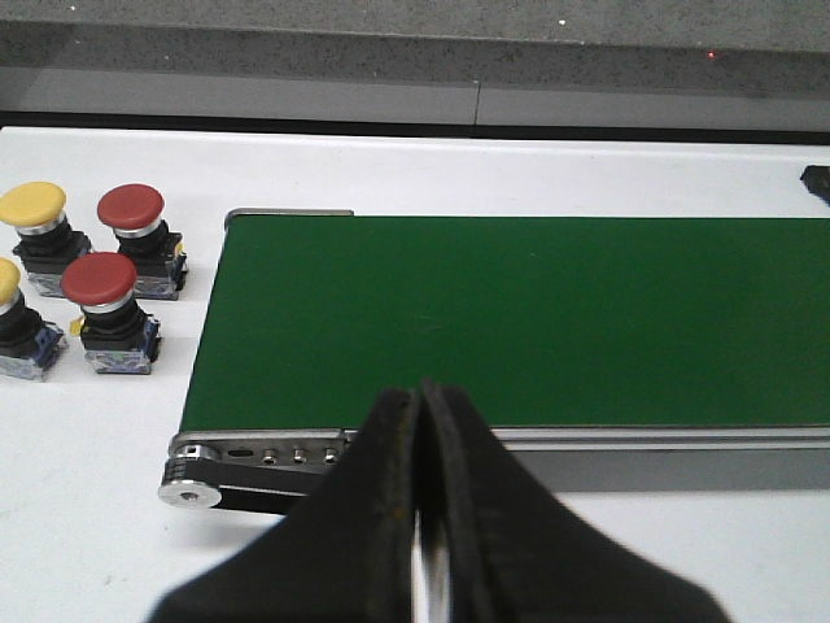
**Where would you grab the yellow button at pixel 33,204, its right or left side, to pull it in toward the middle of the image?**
Right.

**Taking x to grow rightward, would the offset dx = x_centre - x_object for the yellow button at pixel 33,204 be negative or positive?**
Positive.

